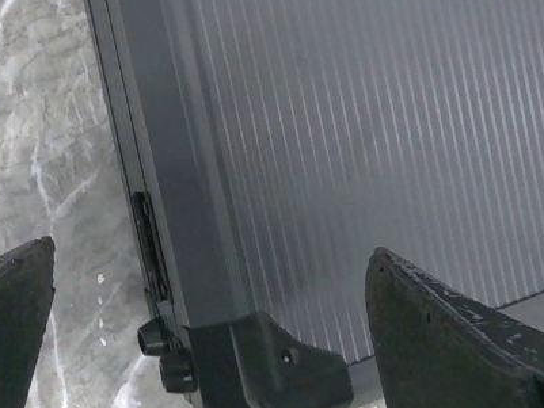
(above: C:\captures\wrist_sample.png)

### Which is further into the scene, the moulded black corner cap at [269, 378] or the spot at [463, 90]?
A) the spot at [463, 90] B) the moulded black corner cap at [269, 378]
A

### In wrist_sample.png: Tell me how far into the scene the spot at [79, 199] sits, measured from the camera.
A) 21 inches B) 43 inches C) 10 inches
C

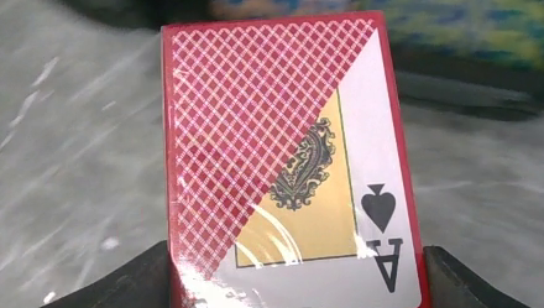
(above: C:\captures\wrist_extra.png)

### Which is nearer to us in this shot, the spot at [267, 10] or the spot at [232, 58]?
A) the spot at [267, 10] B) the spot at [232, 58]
B

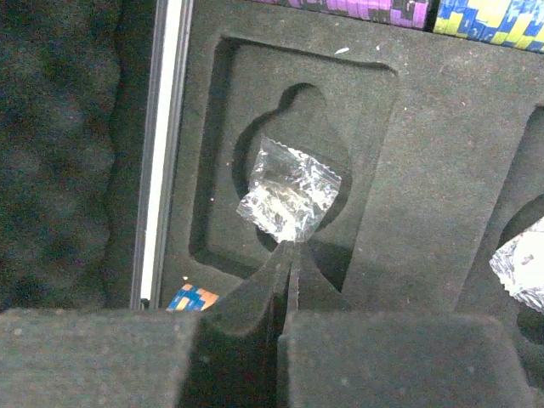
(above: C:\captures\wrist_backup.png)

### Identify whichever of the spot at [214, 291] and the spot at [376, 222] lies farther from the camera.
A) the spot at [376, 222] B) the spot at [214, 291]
B

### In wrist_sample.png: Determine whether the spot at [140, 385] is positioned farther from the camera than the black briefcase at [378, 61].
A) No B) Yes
B

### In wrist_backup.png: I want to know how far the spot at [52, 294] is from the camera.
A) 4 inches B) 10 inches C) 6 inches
C

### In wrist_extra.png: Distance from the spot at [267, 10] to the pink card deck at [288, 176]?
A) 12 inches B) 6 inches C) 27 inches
B

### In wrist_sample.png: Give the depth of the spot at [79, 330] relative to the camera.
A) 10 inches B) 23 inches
A

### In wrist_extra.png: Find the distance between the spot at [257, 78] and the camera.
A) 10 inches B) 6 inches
B

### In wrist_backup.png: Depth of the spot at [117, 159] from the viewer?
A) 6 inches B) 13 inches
A

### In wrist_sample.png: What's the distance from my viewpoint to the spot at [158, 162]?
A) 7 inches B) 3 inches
A

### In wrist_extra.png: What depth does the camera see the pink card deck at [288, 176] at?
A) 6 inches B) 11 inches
A

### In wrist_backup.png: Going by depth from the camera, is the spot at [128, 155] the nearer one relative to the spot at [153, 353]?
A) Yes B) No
B

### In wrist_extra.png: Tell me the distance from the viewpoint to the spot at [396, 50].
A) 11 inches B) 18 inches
A

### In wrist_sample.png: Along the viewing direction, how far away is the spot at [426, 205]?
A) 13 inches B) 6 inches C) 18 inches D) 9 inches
D

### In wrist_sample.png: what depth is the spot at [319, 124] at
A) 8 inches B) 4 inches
A

